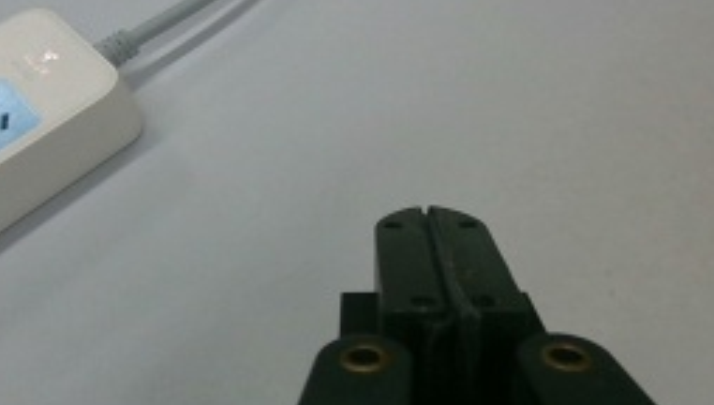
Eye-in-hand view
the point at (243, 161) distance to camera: 243 mm
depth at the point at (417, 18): 286 mm
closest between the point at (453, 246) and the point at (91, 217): the point at (453, 246)
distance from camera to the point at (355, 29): 283 mm
